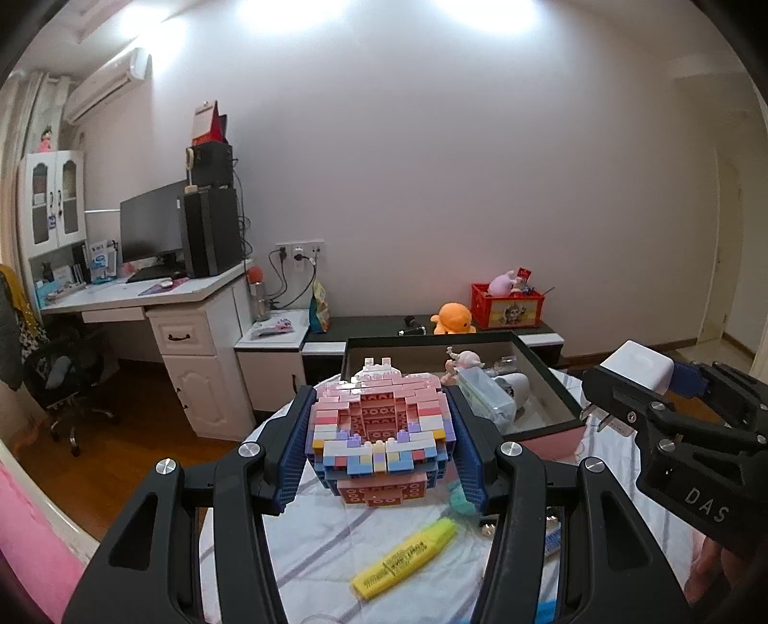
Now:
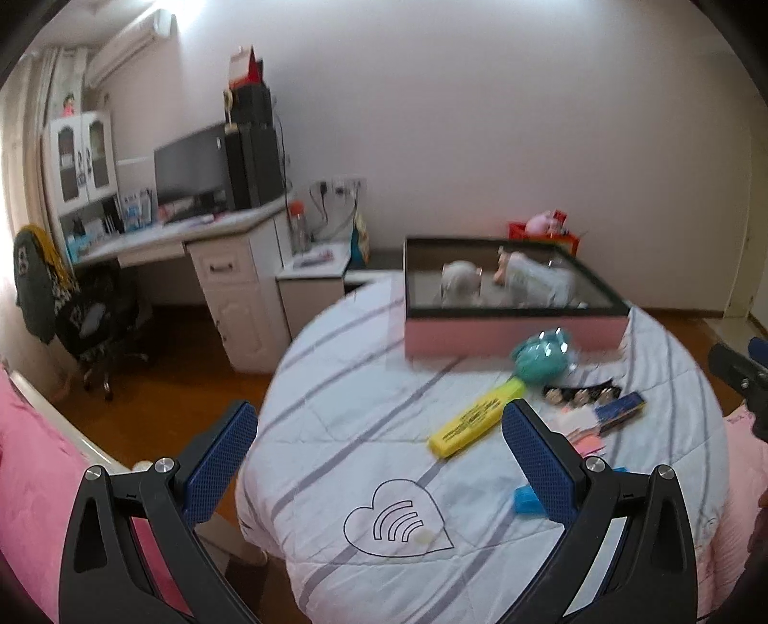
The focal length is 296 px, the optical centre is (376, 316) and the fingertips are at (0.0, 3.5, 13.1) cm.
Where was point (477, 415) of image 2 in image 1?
[400, 560]
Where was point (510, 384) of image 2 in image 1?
[439, 525]
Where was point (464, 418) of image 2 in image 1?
[387, 563]
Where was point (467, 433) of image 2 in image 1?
[389, 578]
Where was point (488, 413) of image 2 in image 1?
[412, 559]
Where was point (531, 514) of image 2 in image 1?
out of view
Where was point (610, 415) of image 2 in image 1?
[554, 544]
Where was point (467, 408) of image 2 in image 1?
[392, 551]
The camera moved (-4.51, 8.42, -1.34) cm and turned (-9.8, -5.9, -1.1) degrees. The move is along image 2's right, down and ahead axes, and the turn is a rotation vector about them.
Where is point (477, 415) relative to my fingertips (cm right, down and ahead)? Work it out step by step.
Match in image 1: (400, 560)
Lens distortion: too large to triangulate
Estimated depth ≈ 21.7 cm
Right of the camera ≈ 8.0 cm
Down from the camera ≈ 7.9 cm
Offset = (right, down, depth) - fingertips = (8.0, 7.9, 21.7) - (0.0, 3.5, 13.1) = (8.0, 4.4, 8.6) cm
Would closing now pinch that exact spot? no
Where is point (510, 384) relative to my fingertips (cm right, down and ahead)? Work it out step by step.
Match in image 1: (439, 525)
Lens distortion: too large to triangulate
Estimated depth ≈ 24.0 cm
Right of the camera ≈ 11.9 cm
Down from the camera ≈ 6.1 cm
Offset = (right, down, depth) - fingertips = (11.9, 6.1, 24.0) - (0.0, 3.5, 13.1) = (11.9, 2.6, 10.9) cm
Would closing now pinch that exact spot? no
